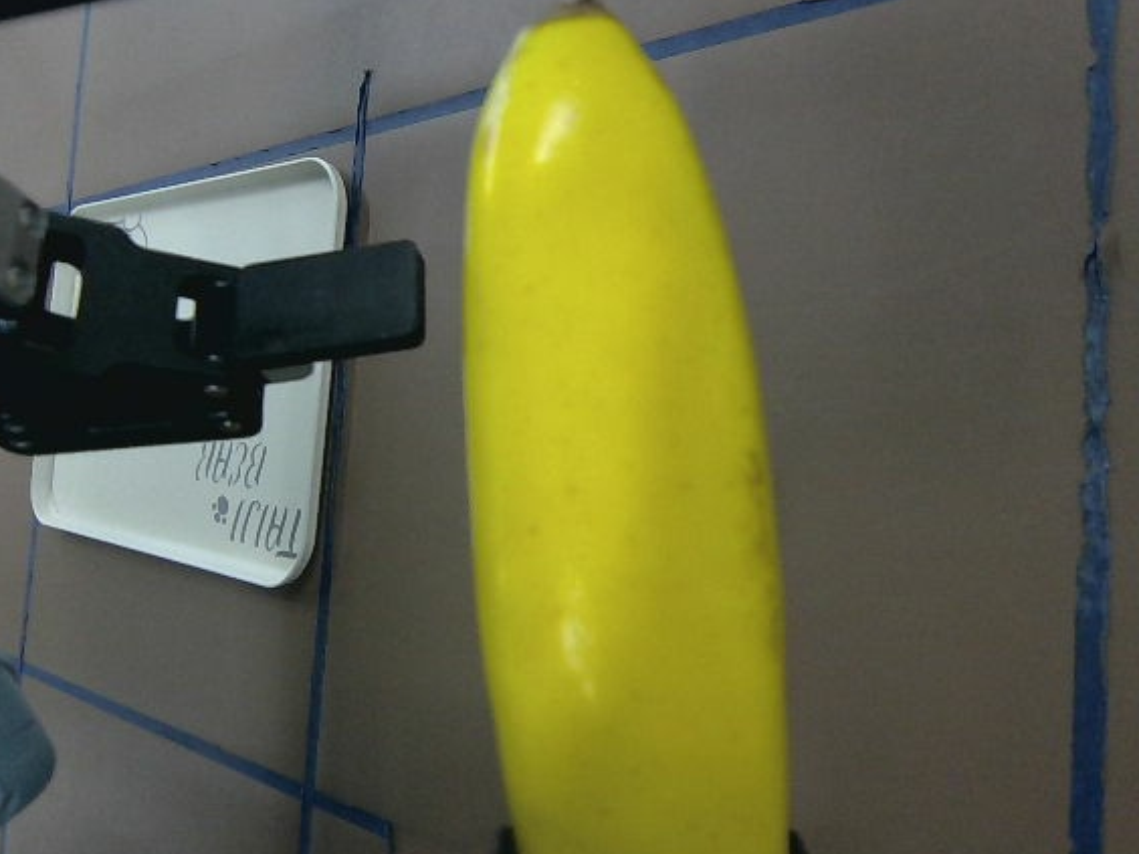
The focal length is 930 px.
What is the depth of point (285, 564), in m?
0.570
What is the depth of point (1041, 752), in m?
0.312
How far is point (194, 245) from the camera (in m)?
0.682
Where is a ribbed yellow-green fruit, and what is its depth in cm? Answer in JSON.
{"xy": [620, 463], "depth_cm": 11.2}
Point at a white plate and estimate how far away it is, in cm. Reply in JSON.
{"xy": [221, 505], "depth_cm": 62.5}
